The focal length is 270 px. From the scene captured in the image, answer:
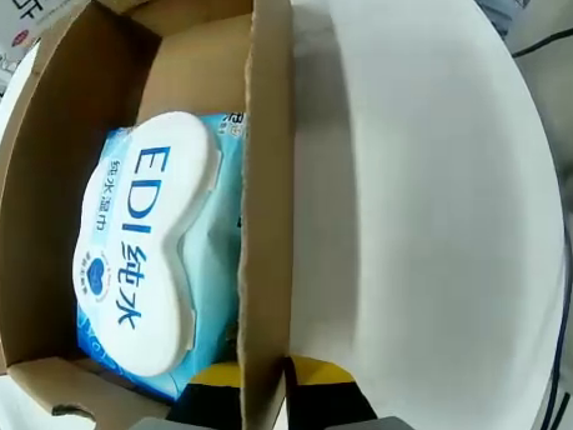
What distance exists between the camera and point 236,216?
0.098 meters

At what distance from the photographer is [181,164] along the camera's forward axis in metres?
0.092

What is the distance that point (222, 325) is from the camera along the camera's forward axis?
0.091 meters

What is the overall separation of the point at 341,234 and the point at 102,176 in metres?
0.122

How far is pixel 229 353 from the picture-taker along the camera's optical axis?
9.3 cm

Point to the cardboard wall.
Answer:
(266, 188)

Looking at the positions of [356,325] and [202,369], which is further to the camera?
[356,325]

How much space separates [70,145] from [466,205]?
0.817 feet

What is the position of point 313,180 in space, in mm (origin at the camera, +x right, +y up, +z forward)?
(15, 19, 143)

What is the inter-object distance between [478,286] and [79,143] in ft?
0.876

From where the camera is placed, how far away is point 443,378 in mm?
108

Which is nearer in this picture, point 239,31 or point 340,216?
point 340,216

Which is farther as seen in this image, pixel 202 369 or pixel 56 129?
pixel 56 129

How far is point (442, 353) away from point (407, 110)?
0.140 m

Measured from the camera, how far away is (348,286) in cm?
12.9

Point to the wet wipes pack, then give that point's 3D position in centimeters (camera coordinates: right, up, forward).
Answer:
(151, 250), at (-4.9, -1.2, 8.6)

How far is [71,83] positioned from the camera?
0.124 m

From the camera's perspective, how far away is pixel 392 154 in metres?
0.137

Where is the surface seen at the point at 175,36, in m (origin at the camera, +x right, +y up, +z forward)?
(-0.100, 0.174, 0.193)
